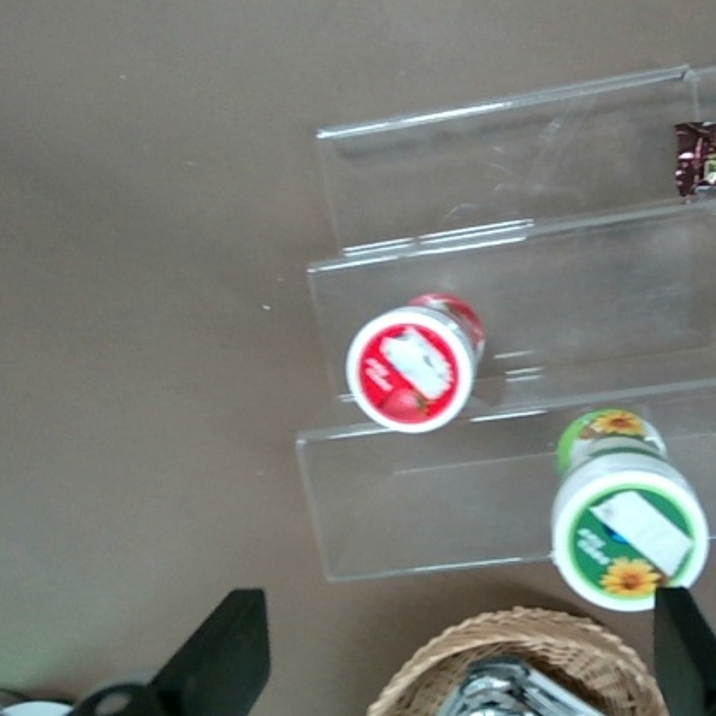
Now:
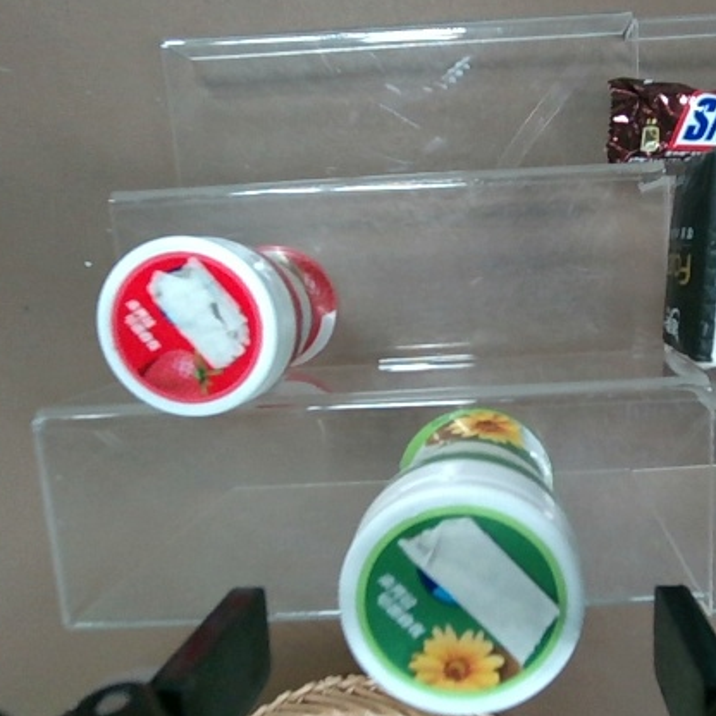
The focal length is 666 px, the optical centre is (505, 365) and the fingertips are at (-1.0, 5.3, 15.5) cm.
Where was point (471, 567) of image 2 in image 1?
[636, 521]
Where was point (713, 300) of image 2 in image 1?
out of view
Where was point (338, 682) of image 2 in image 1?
[491, 616]
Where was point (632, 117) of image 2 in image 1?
[696, 154]
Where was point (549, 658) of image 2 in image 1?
[687, 572]
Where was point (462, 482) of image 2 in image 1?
[624, 469]
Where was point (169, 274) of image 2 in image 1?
[394, 339]
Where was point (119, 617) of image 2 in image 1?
[365, 571]
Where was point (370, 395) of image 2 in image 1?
[529, 404]
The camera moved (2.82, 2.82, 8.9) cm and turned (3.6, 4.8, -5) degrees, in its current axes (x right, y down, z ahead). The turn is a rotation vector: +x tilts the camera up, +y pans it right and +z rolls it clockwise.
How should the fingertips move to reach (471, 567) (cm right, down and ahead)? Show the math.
Same point in image 1: (636, 521)
Lens distortion: small
Corrected for the turn = (636, 521) rotated by (-3.6, -4.8, 5) degrees = (565, 572)
Shift in x = 565 - 471 = 94 px
Pixels from centre = 565 - 505 = 60 px
Depth = (focal length × move right - pixels from centre × move ahead) / shift = (666 × 2.82 - 60 × 8.9) / 94 = (1878.12 - 534) / 94 = 1344.12 / 94 = 14.3 cm
Right of the camera = (x - centre x) × depth / focal length = (471 - 505) × 14.3 / 666 = -0.7 cm
Down from the camera = (y - centre y) × depth / focal length = (567 - 365) × 14.3 / 666 = 4.3 cm
From the fingertips = (right, down, depth) - fingertips = (-0.7, 4.3, 14.3) - (-1.0, 5.3, 15.5) = (0.3, -1.0, -1.2) cm
Between the fingers? maybe
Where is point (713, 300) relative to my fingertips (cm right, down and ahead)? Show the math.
Same point in image 1: out of view, so can't triangulate
Depth by eye ≈ 22.7 cm
Right of the camera = (x - centre x) × depth / focal length = (713 - 505) × 22.7 / 666 = 7.1 cm
Down from the camera = (y - centre y) × depth / focal length = (300 - 365) × 22.7 / 666 = -2.2 cm
From the fingertips = (right, down, depth) - fingertips = (7.1, -2.2, 22.7) - (-1.0, 5.3, 15.5) = (8.1, -7.5, 7.2) cm
Between the fingers? no
